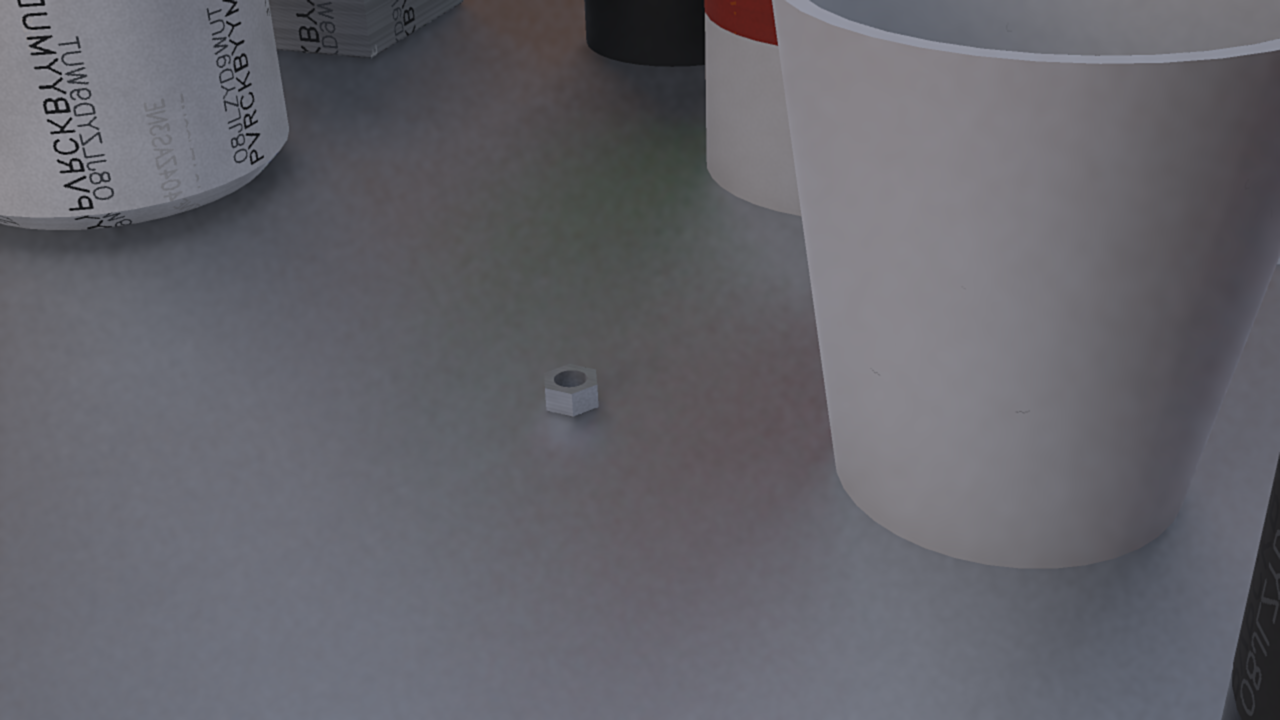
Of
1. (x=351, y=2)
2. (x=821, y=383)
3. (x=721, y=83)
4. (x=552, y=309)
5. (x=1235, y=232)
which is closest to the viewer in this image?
(x=1235, y=232)

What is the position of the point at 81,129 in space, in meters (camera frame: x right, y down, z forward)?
(-0.127, -0.052, 0.329)

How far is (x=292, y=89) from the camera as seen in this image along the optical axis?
0.431 metres

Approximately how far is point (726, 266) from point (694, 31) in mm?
139

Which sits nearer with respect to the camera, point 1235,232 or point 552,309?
point 1235,232

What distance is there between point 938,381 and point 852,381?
1.8 centimetres

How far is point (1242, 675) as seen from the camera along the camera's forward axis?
17.3cm

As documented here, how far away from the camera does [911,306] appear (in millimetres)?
202

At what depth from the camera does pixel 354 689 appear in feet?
0.669

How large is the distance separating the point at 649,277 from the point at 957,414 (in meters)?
0.117

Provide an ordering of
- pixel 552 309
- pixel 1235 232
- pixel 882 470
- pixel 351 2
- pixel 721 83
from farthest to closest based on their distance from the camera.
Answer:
pixel 351 2
pixel 721 83
pixel 552 309
pixel 882 470
pixel 1235 232

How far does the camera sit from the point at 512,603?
21.9 cm

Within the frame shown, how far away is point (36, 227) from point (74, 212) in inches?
0.59

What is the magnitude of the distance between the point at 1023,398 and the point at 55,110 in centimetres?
23.1

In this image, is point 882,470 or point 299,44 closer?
point 882,470

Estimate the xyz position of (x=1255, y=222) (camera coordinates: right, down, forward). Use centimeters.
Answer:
(8.1, -1.8, 19.1)

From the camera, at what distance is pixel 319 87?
43.2 cm

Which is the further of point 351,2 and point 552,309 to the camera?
point 351,2

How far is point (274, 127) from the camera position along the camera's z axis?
36.7cm

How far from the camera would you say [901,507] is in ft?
0.744

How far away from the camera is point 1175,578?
0.219 m

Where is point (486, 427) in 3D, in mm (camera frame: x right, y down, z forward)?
(-28, 12, 263)

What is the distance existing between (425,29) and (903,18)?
0.886ft
